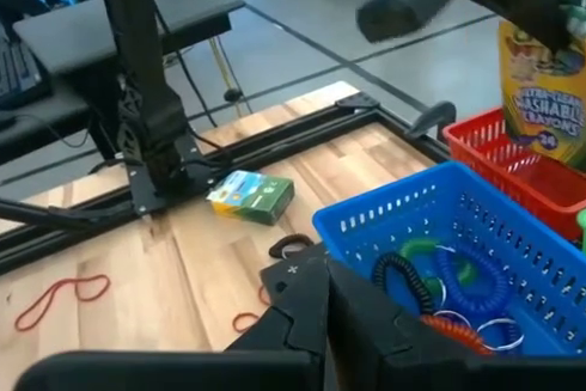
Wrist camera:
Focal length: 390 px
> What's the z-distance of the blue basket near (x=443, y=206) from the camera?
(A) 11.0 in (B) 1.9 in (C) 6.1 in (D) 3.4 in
(A)
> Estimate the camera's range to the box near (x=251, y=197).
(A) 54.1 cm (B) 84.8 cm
(A)
